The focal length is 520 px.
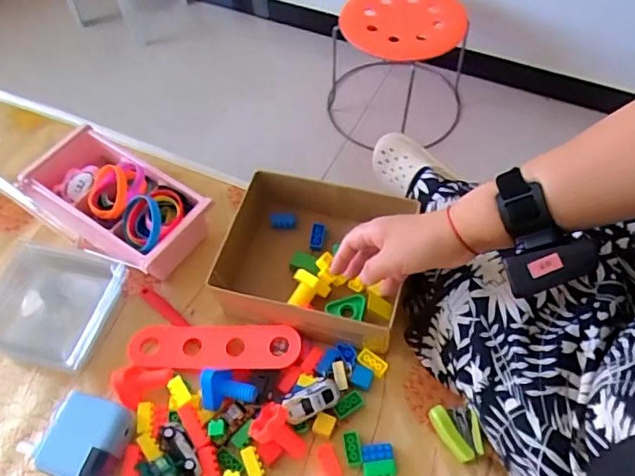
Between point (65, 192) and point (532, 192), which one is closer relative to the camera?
point (532, 192)

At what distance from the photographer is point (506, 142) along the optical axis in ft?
4.24

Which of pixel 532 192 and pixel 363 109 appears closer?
pixel 532 192

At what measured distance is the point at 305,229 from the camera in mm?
668

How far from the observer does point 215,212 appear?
627 mm

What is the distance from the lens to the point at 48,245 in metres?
0.62

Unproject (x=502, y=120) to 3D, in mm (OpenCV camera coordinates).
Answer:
(459, -292, 1296)

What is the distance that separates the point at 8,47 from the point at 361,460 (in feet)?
5.86

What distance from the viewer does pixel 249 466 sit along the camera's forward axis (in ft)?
1.74

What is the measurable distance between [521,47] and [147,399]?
108.0cm

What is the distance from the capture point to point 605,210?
39.8cm

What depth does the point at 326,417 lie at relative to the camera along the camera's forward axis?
21.70 inches

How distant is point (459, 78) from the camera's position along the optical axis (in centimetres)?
127.5

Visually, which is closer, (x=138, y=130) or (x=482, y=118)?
(x=482, y=118)

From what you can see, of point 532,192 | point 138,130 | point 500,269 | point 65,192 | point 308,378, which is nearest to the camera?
point 532,192

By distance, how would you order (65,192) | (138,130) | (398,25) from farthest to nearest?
(138,130) → (398,25) → (65,192)

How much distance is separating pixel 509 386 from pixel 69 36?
1.60 metres

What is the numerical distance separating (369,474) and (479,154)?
968 millimetres

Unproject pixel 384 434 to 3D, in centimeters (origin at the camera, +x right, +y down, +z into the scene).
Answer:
(7.2, 21.0, 55.7)

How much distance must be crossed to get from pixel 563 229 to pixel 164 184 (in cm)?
45.4

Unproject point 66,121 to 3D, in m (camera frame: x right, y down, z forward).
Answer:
(-0.382, -0.178, 0.794)

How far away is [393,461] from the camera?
1.760 ft

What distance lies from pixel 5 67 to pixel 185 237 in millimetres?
1564
